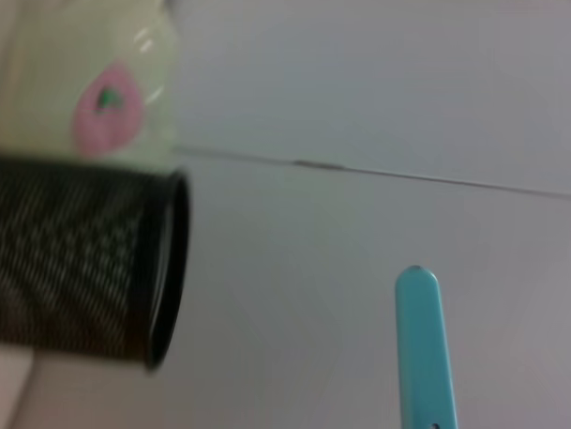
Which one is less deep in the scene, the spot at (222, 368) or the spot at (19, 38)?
the spot at (19, 38)
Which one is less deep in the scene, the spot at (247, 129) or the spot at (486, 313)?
the spot at (486, 313)
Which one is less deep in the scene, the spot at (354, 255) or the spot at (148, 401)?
the spot at (148, 401)
